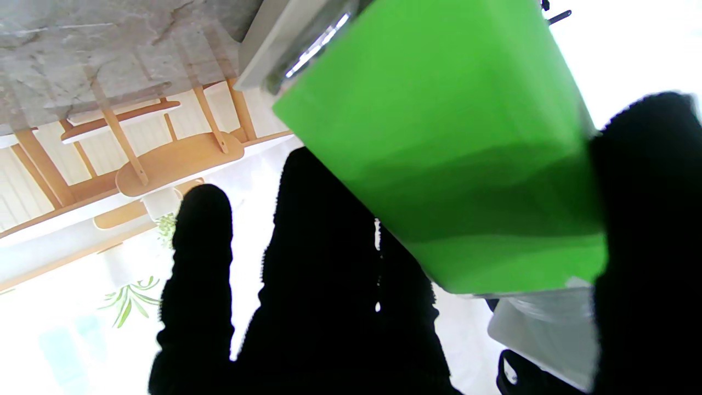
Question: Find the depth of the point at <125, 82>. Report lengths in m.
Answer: 0.337m

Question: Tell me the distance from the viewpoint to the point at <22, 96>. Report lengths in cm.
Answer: 27.7cm

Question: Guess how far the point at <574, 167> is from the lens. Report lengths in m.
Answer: 0.063m

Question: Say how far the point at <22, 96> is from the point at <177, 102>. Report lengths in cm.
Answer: 18.7cm

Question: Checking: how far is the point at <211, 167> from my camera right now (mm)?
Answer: 449mm

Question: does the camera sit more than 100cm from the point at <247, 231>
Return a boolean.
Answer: false

